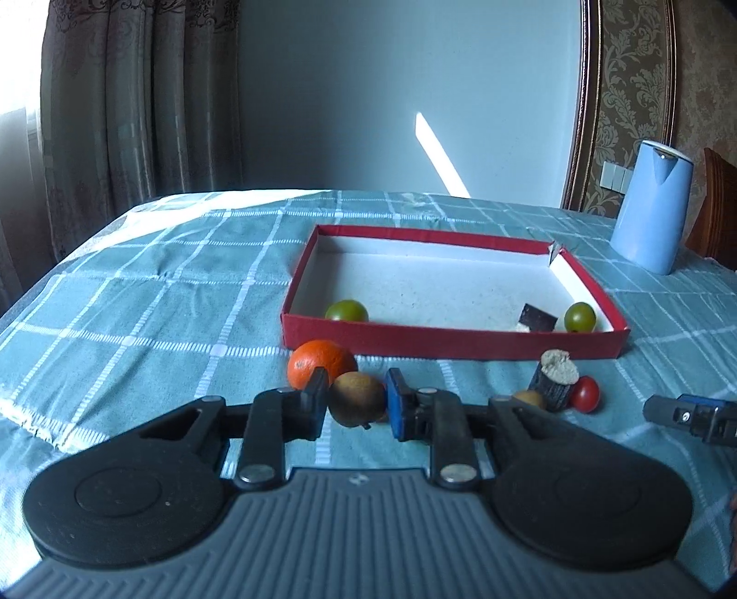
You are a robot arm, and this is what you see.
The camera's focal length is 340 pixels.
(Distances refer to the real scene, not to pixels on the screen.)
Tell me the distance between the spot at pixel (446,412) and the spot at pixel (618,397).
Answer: 24.2 centimetres
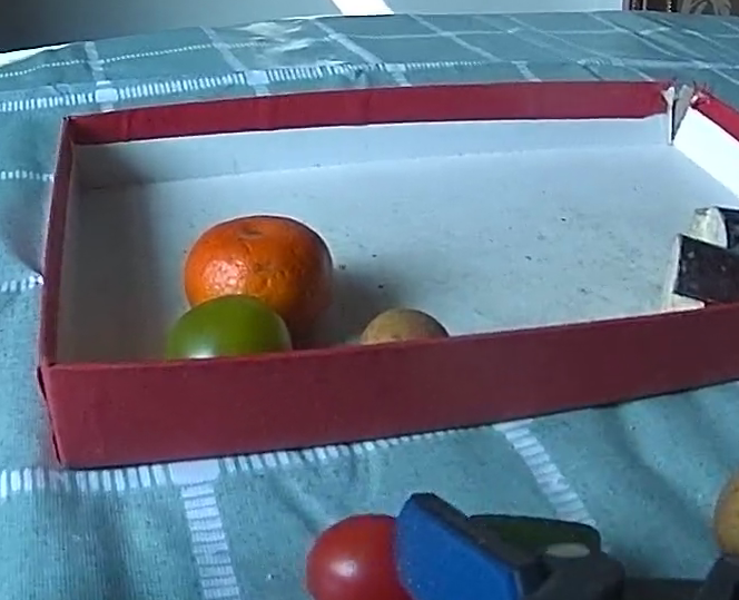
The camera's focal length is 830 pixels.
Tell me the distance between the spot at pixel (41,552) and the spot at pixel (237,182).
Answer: 21.1 centimetres
